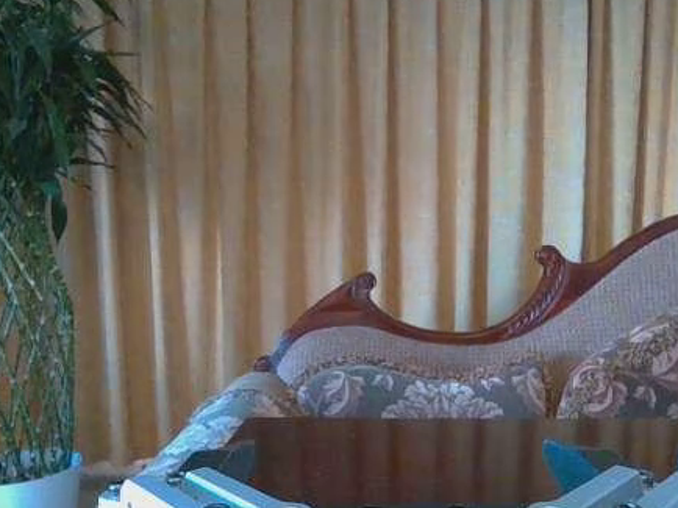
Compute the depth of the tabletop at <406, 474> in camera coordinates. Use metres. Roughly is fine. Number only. 0.6
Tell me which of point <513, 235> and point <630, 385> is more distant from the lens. point <513, 235>
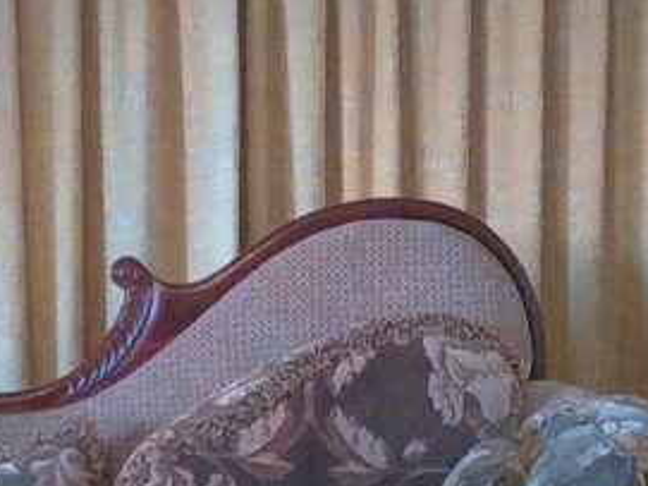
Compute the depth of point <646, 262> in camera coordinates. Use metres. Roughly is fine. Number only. 2.6
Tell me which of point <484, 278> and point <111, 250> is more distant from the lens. point <111, 250>
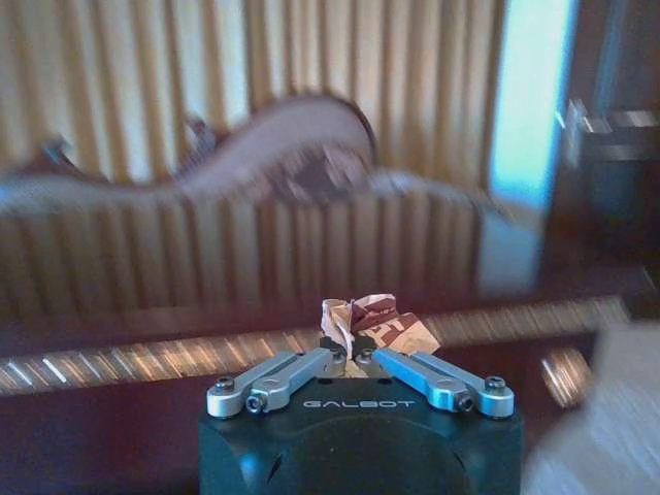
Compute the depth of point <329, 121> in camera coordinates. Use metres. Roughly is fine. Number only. 1.8
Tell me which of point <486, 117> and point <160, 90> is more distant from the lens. point <486, 117>
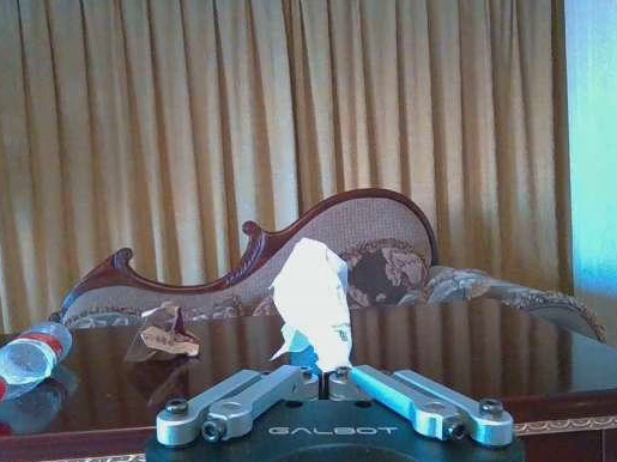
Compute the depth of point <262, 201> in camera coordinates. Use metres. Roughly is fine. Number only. 2.6
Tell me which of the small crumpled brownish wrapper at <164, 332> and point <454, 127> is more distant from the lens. point <454, 127>
